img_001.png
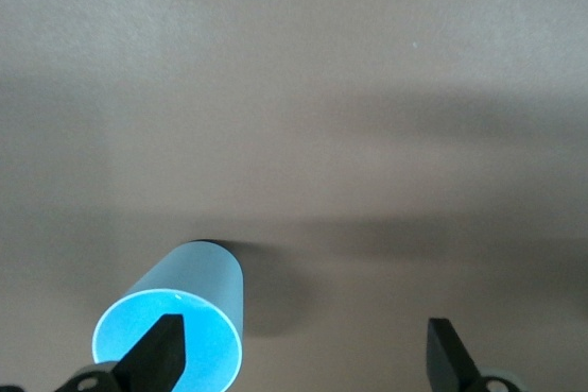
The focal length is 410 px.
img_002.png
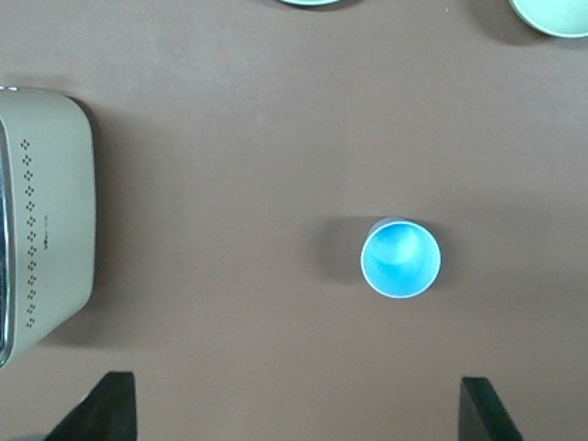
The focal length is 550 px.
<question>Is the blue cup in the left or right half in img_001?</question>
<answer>Left</answer>
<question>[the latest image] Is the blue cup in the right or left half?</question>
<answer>Right</answer>
